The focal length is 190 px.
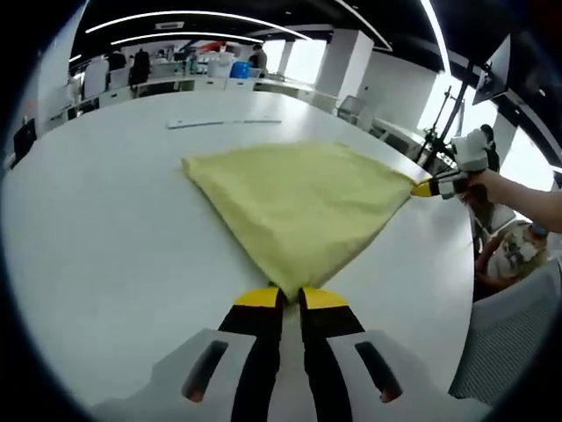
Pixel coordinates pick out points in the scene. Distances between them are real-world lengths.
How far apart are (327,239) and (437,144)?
3.036ft

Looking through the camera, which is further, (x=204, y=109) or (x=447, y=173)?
(x=204, y=109)

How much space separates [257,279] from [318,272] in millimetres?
47

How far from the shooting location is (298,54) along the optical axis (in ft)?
14.106

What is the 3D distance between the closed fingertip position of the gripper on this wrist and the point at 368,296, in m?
0.075

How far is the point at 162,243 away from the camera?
12.6 cm

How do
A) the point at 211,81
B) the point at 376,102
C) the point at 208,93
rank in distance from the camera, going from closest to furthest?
the point at 208,93
the point at 211,81
the point at 376,102

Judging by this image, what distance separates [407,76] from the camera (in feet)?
9.936

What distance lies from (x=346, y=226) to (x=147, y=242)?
190 millimetres

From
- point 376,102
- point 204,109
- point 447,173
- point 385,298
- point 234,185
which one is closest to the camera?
point 385,298

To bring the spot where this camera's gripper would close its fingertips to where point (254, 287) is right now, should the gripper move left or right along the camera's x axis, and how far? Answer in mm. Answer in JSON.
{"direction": "left", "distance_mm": 22}

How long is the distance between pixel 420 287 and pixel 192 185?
275 millimetres

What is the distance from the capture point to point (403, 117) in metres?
3.522

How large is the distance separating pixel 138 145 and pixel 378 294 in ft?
1.300

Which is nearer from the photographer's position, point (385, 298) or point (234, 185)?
point (385, 298)

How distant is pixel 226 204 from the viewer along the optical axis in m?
0.170

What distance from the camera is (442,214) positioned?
312 millimetres

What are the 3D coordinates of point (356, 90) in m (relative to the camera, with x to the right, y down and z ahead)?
(1.706, -2.977, 3.755)

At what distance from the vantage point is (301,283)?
126 millimetres

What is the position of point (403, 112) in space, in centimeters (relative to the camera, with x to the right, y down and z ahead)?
(281.0, -237.4, 347.8)

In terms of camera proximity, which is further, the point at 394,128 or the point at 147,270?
the point at 394,128

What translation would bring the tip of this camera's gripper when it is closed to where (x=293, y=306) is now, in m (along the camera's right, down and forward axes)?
(0.006, 0.016, -0.009)

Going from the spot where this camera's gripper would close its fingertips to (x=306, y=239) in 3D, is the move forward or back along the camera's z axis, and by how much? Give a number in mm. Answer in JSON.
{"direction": "forward", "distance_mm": 34}

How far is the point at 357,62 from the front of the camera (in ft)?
10.371

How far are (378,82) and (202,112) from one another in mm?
5133

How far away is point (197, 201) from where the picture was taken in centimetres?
17.2

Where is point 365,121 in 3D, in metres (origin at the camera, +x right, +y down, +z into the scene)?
(1.370, -1.554, 2.863)
